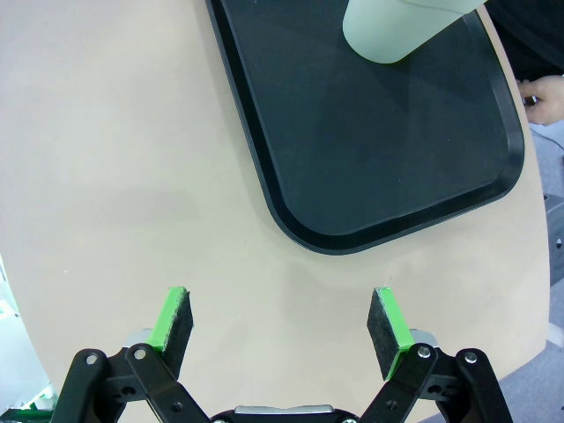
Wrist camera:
(1) Give me the depth of pixel (498, 296). (Unit: centimeters)
Solution: 27.9
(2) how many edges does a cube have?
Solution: twelve edges
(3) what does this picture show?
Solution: a two-fingered gripper with green-tipped fingers is over a beige table that has a black tray and a pale mint-green cup on it.
(4) what is distance between pixel (370, 396) and pixel (302, 18)
(Unit: centimeters)
Solution: 37.2
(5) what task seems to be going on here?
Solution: it looks like the gripper may be about to handle the cup or the tray, though it isn't holding anything yet.
(6) If you measured straight from the tumbler at (397, 27) to pixel (498, 296) with a ruler, what would you get (centimeters)?
Solution: 28.1
(7) What is the depth value of the tumbler at (397, 27) (centimeters)?
Solution: 17.8
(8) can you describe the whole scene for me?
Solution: a black gripper with bright green on its fingers reaches in from the bottom over a light beige table. a dark tray with rounded corners sits ahead of it, with a pale green cup at the top of the view. part of someone's hand and a greyish floor can be seen at the right edge.
